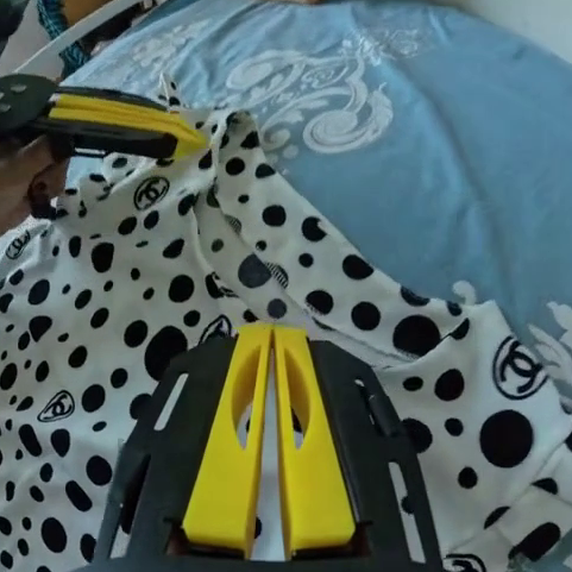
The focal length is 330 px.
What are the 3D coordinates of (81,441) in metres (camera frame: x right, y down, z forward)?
(-0.133, 0.097, 0.174)

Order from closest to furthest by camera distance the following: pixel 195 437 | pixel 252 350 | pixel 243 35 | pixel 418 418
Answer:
1. pixel 195 437
2. pixel 252 350
3. pixel 418 418
4. pixel 243 35

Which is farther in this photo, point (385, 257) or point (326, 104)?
point (326, 104)

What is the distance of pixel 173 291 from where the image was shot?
228 mm

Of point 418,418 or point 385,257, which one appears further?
point 385,257

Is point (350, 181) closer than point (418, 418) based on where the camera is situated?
No

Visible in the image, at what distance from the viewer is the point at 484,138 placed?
0.777 ft

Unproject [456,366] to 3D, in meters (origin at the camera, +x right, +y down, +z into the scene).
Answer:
(0.089, 0.039, 0.157)

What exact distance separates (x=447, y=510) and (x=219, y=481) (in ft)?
0.42

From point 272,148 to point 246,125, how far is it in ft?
0.12

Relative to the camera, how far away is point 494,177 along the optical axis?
218mm

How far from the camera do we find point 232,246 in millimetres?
238

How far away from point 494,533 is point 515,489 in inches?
1.05

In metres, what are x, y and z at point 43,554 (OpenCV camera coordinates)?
(-0.183, 0.195, 0.153)

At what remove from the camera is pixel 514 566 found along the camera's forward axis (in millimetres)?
111

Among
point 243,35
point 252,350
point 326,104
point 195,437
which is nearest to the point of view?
point 195,437

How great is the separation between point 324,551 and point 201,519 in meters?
0.03

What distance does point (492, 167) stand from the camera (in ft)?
0.73

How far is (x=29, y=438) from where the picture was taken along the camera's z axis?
18.9 cm

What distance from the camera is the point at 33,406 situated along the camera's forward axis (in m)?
0.20

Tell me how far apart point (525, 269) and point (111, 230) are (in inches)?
12.61

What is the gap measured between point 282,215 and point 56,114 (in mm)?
168

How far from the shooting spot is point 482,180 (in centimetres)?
21.9
